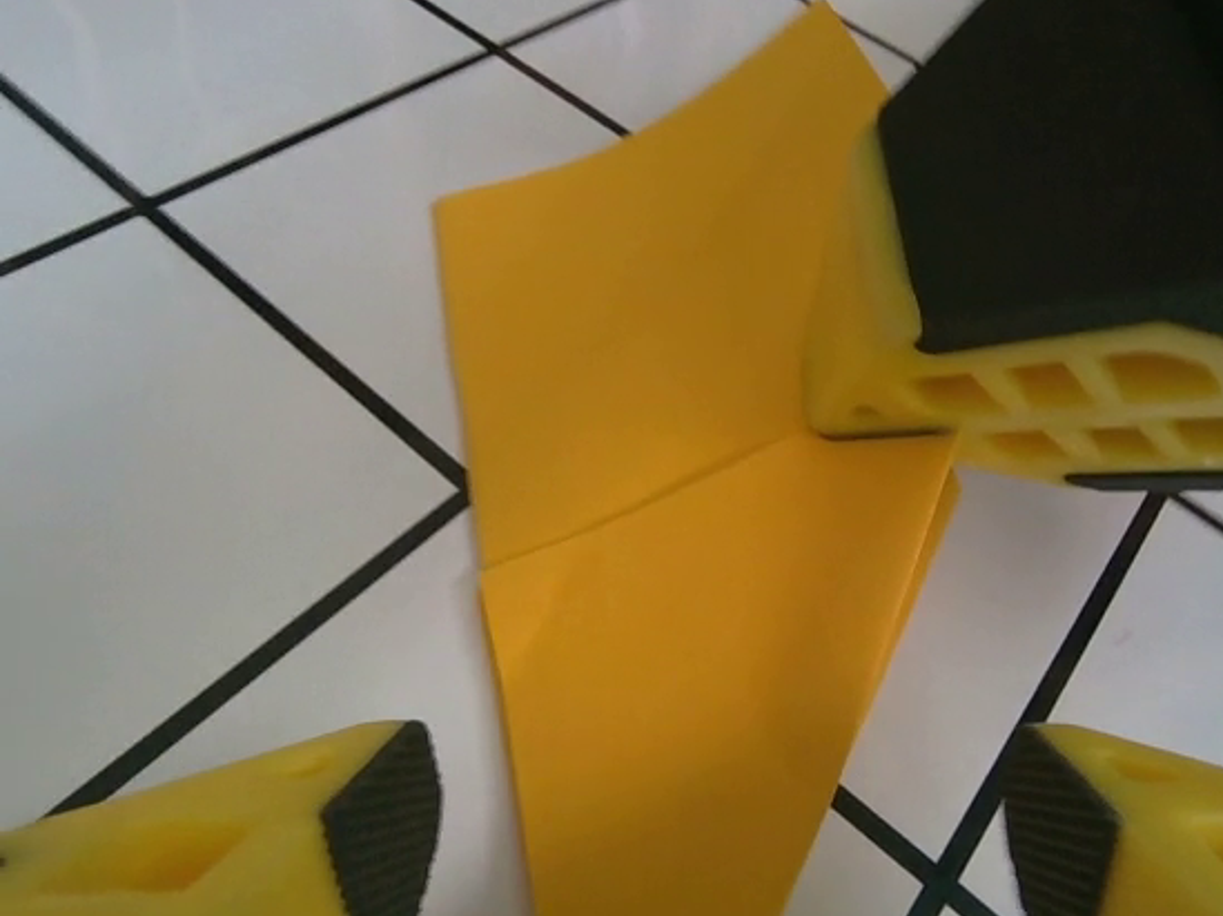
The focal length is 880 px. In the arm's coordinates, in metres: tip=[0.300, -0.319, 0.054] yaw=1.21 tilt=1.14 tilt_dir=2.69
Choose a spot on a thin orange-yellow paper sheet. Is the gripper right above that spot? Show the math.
Thin orange-yellow paper sheet: at (700, 578)
Going straight down, the gripper lands at: (674, 849)
Offset right in the image ≈ 0.002 m
Offset up in the image ≈ 0.037 m
Image right, in the arm's axes = (cos(yaw), sin(yaw)) = (cos(1.21), sin(1.21)) = (0.353, 0.936)
Image up, in the arm's axes = (-sin(yaw), cos(yaw)) = (-0.936, 0.353)
Move = offset right × image right + offset up × image up = 0.002 × (0.353, 0.936) + 0.037 × (-0.936, 0.353) = (-0.034, 0.015) m
New position = tip + move = (0.300, -0.319) + (-0.034, 0.015) = (0.266, -0.304) m
Distance to move = √((-0.034)² + 0.015²) = 0.037 m
Lined up (within 0.02 m)? 0.037 ≥ 0.02, so no
